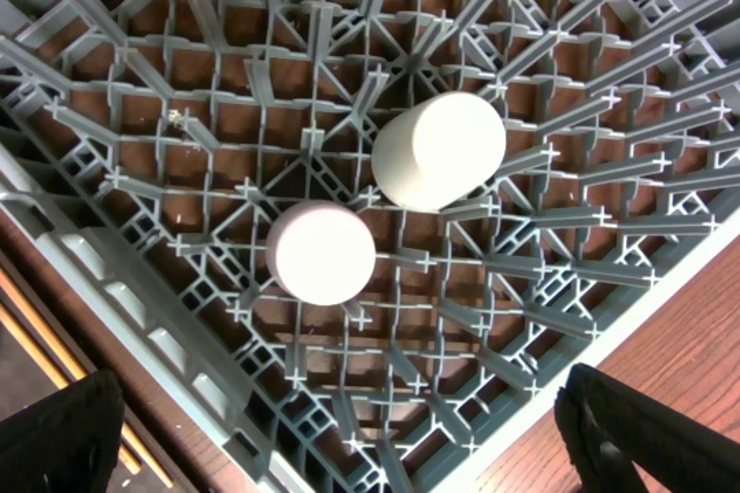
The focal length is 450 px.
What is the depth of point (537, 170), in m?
0.35
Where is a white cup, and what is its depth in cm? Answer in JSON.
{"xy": [439, 145], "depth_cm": 25.7}
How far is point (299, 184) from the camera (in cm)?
34.6
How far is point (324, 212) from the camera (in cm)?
25.0
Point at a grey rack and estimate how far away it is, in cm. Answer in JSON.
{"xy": [165, 273], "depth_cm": 34.5}
